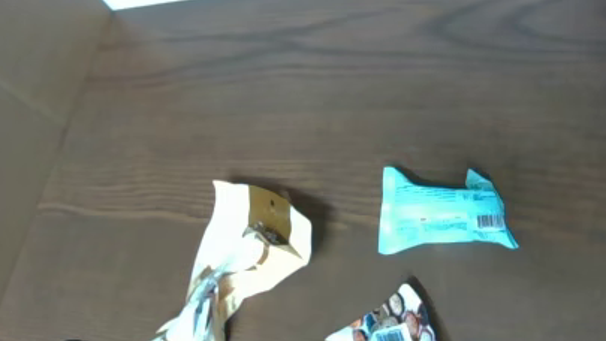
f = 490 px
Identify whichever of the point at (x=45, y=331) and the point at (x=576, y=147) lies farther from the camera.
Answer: The point at (x=45, y=331)
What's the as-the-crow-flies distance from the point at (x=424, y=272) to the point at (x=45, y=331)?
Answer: ~455 mm
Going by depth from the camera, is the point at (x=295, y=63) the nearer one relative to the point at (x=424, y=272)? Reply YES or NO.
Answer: NO
